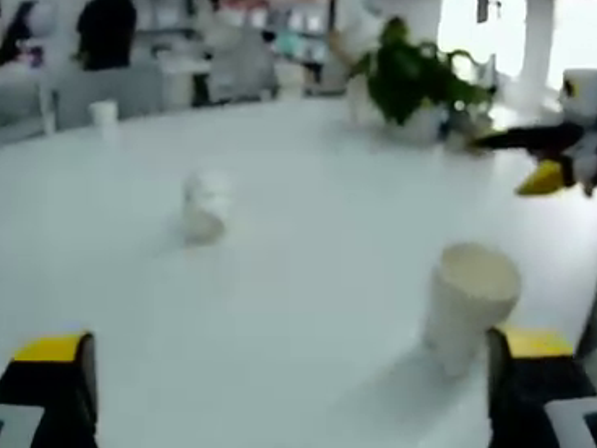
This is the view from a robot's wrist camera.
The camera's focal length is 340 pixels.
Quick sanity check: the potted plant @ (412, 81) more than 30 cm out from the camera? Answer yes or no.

Yes.

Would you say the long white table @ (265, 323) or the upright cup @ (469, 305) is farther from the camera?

My answer is the long white table.

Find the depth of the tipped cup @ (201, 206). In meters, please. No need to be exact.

Estimated at 0.41 m.

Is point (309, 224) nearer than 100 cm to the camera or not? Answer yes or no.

Yes.

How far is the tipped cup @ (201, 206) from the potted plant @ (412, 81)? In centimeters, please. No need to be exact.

About 60 cm.

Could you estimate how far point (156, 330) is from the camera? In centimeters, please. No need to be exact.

30 cm, roughly.

